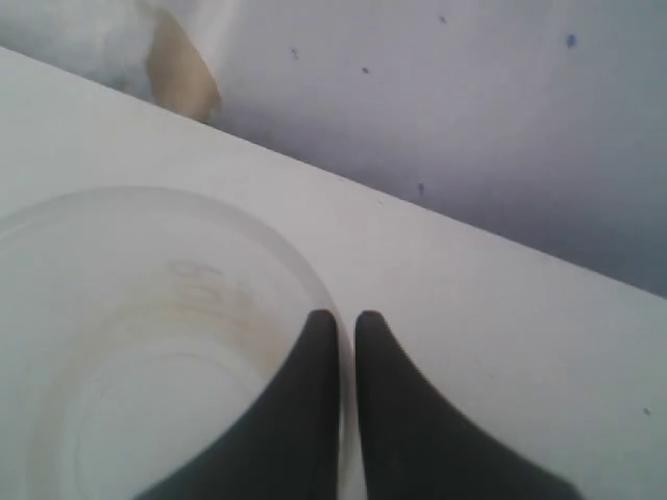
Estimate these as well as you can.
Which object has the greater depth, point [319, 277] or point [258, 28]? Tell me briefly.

Point [258, 28], I'd say.

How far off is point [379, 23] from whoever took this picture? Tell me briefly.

Roughly 436 mm.

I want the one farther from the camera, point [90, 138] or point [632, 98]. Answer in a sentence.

That's point [90, 138].

